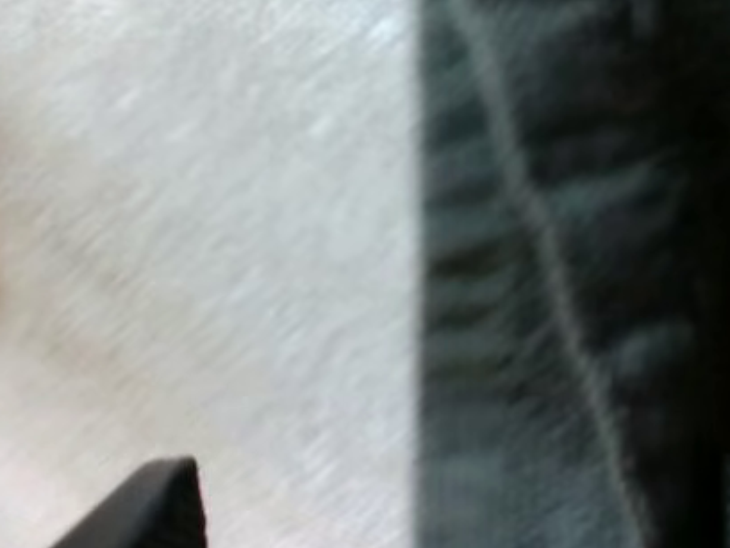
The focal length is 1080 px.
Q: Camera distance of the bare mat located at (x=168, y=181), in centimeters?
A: 24.0 cm
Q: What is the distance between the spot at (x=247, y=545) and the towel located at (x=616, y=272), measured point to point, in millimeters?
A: 169 mm
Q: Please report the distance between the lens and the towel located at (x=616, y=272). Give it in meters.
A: 0.121 m
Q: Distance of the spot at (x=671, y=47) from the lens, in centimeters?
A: 11.2 cm
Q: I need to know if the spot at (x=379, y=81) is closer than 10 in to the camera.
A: Yes
